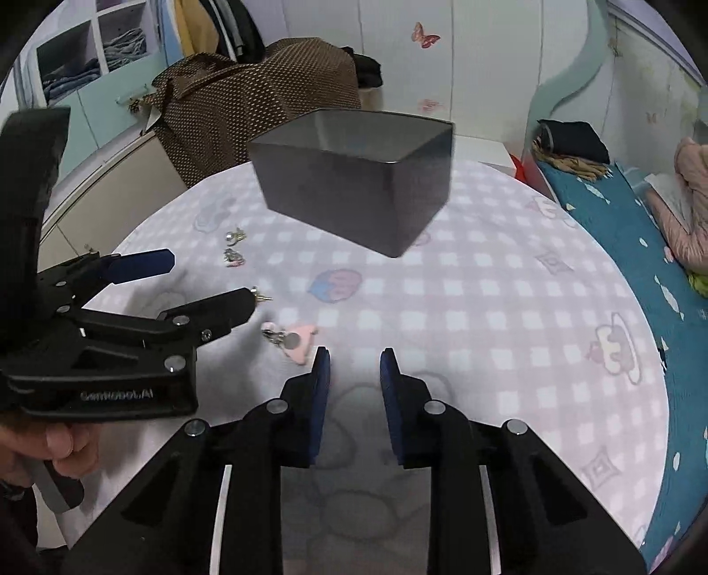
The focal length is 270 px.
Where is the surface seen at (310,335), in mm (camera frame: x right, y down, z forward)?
(-24, 27, 150)

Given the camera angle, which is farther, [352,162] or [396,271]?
[396,271]

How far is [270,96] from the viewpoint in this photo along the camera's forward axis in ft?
1.600

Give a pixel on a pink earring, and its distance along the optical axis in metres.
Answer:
[296,341], 0.148 metres

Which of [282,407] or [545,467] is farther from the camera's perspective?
[282,407]

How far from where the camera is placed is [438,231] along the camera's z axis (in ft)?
0.633

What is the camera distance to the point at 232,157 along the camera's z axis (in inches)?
25.53

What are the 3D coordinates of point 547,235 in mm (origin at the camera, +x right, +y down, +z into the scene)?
(157, -43, 178)

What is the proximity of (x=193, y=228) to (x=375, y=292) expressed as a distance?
0.206 m

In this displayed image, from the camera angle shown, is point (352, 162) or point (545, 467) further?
point (352, 162)

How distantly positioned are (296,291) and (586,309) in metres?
0.195

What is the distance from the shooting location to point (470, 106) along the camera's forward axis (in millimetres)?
958

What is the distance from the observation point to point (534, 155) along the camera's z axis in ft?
2.894

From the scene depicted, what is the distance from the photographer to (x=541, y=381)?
112mm

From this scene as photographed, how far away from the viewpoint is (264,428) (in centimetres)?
6.2

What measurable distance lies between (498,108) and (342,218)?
1.248 m

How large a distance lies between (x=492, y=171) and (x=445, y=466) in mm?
284

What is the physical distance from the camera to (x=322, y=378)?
0.094 m

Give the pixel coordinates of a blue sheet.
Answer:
[641, 266]
